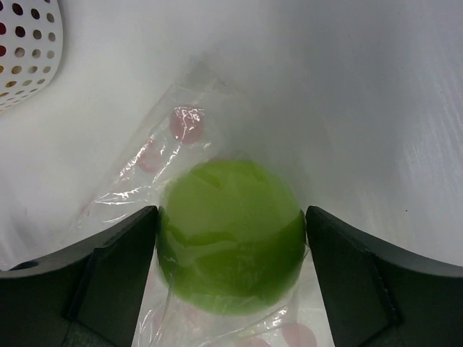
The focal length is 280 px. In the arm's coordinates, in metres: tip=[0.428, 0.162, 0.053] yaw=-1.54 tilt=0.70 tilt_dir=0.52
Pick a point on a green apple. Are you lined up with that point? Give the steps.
Green apple: at (230, 242)
Where the gripper would land if lowered straight down: (231, 213)
Offset right in the image ≈ 0.009 m
Offset up in the image ≈ -0.003 m
Image right, in the arm's axes = (cos(yaw), sin(yaw)) = (cos(-1.54), sin(-1.54)) = (0.031, -1.000)
Image up, in the arm's axes = (-sin(yaw), cos(yaw)) = (1.000, 0.031)
Move = offset right × image right + offset up × image up = 0.009 × (0.031, -1.000) + (-0.003) × (1.000, 0.031) = (-0.003, -0.009) m
Goal = tip + move = (0.428, 0.162) + (-0.003, -0.009) = (0.425, 0.153) m
Length of the move = √((-0.003)² + (-0.009)²) = 0.009 m
Lined up (within 0.02 m)? 0.009 < 0.02, so yes
